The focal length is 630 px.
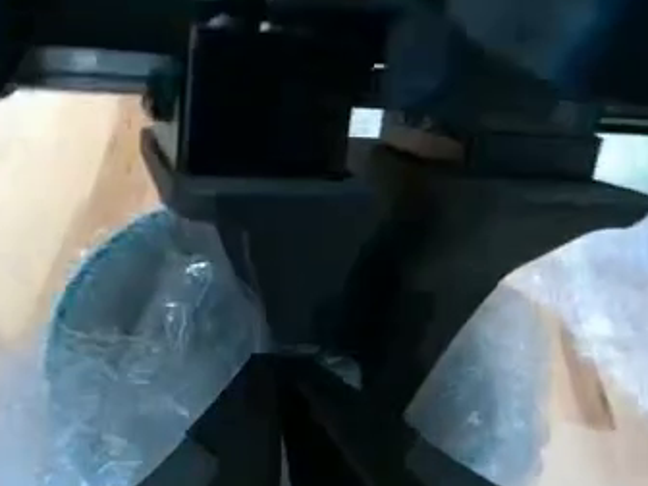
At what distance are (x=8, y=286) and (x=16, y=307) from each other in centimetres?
1.2

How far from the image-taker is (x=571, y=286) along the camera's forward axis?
1.074 ft

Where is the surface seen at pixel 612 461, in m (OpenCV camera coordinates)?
(0.114, 0.088, 0.265)

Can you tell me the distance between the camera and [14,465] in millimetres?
191

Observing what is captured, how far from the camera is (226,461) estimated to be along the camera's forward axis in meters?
0.065

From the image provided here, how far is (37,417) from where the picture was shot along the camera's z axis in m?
0.204

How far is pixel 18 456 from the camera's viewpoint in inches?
7.62

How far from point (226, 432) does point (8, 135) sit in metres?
0.279

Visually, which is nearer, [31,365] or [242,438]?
[242,438]

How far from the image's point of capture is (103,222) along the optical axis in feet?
0.903

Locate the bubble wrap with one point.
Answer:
(218, 330)

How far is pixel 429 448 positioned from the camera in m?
0.073

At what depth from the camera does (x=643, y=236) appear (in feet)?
1.183

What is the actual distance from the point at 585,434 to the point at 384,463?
23.2 centimetres

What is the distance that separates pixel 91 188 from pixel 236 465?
0.252 m

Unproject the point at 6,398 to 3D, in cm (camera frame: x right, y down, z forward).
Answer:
(-11.3, 5.5, 20.6)
